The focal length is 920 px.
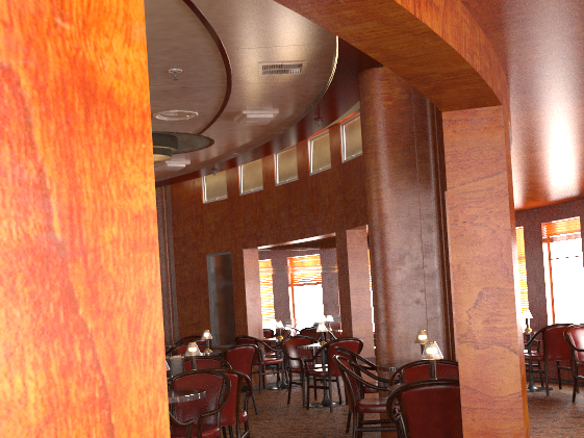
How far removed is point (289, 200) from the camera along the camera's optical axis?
12.4 metres

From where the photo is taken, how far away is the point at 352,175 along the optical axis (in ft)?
35.1

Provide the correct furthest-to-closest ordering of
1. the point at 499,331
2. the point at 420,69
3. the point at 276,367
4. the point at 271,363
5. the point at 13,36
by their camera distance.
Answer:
the point at 276,367 → the point at 271,363 → the point at 499,331 → the point at 420,69 → the point at 13,36

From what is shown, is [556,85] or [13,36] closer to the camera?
[13,36]

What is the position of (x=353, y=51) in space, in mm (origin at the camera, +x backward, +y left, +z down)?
(-7241, -478, -1293)

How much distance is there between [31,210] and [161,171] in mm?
12020

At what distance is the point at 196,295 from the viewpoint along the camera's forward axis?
14497 mm

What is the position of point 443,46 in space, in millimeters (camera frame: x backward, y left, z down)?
(-3020, -493, -558)

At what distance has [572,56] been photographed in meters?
4.06

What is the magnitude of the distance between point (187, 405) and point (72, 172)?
5180mm

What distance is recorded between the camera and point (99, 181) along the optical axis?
1.44 meters

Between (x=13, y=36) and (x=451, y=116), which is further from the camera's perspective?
(x=451, y=116)

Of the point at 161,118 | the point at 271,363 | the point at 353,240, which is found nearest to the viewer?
the point at 161,118

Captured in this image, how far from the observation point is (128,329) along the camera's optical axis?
1459 mm

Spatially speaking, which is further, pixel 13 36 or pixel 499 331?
pixel 499 331

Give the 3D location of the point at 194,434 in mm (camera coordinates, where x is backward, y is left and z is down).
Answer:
(-5843, 625, 1376)

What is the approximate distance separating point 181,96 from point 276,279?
578 cm

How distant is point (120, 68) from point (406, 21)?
1401 millimetres

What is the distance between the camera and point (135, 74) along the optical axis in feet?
5.05

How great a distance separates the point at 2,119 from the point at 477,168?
3.00 m

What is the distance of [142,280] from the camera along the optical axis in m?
1.50

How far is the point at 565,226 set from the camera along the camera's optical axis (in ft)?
37.5

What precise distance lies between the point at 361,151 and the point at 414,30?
7.66m
